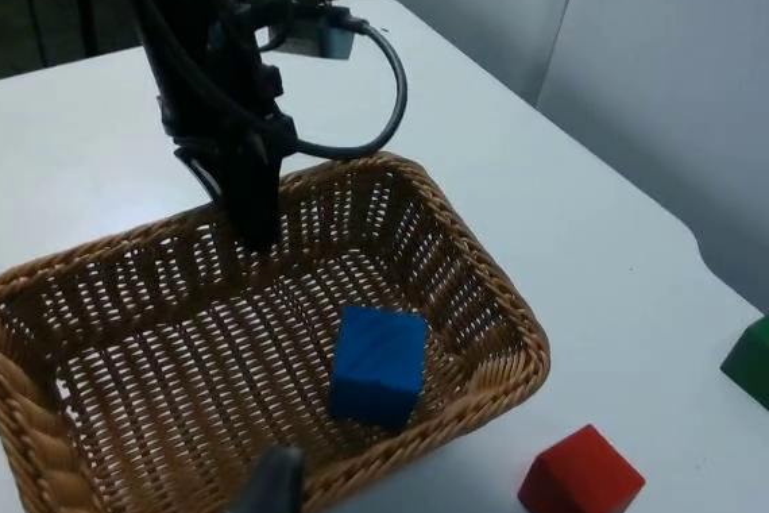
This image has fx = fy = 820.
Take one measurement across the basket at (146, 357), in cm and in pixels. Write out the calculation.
Actual size ≈ 29.4 cm
Edge pixels: (8, 458), (492, 259)
Size in the image = √((492 − 8)² + (458 − 259)²) = 523 px
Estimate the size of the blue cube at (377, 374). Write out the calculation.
Actual size ≈ 7.1 cm
Edge pixels: (371, 425), (386, 311)
Size in the image = √((386 − 371)² + (425 − 311)²) = 115 px
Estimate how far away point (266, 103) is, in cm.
46.3
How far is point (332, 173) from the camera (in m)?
0.55
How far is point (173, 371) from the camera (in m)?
0.54
